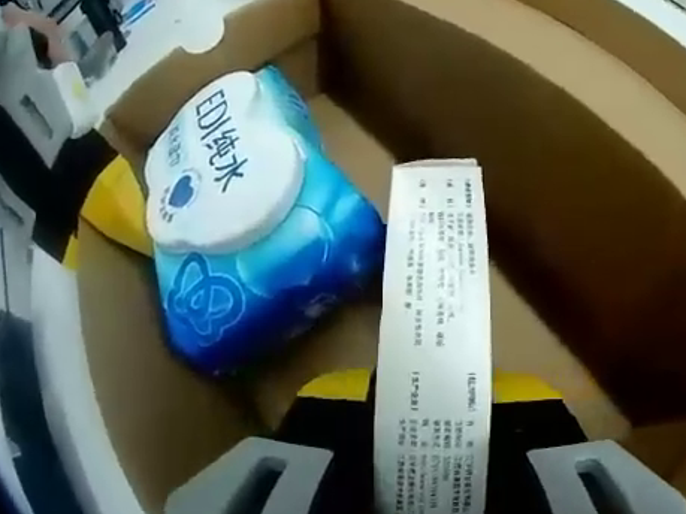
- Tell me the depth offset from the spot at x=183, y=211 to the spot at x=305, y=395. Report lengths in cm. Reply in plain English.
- Close to -2.5 centimetres.
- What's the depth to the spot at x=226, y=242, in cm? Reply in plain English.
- Close to 10.3 centimetres.
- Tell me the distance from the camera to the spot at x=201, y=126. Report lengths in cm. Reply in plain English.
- Somewhere near 13.2 centimetres.
